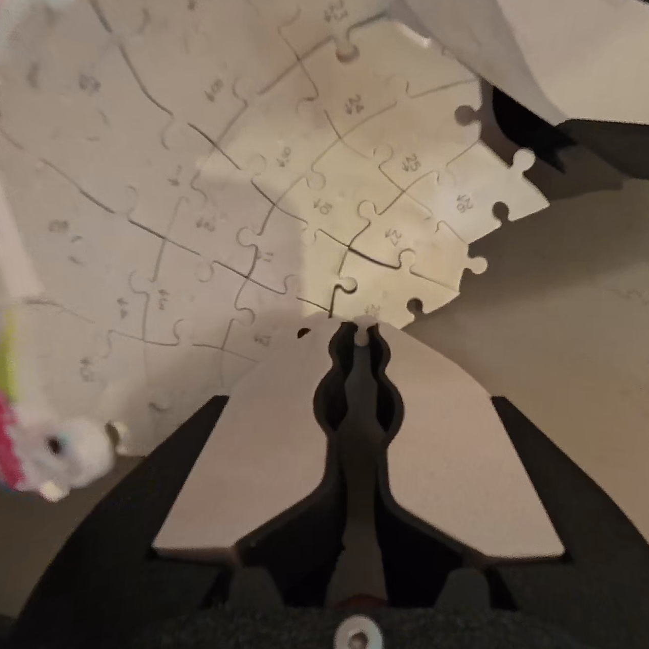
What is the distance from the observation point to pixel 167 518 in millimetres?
67

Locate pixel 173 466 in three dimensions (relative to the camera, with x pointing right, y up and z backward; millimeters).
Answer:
(-28, -27, -77)

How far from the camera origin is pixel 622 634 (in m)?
0.046

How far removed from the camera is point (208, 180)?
0.367 feet

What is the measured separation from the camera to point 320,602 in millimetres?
124

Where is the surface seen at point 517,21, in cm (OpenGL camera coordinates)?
(3.5, 5.3, -7.5)

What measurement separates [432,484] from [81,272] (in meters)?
0.078

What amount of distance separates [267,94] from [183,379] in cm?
7.6

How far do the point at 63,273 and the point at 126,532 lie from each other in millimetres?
47

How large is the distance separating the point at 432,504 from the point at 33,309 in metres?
0.074

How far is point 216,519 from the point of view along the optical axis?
0.066 m

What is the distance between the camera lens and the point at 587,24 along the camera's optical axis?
0.078m

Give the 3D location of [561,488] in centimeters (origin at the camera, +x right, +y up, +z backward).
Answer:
(4.3, -3.0, -6.7)

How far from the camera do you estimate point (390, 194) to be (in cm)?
13.4

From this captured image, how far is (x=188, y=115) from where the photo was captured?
97mm

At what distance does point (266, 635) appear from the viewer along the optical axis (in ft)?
0.154
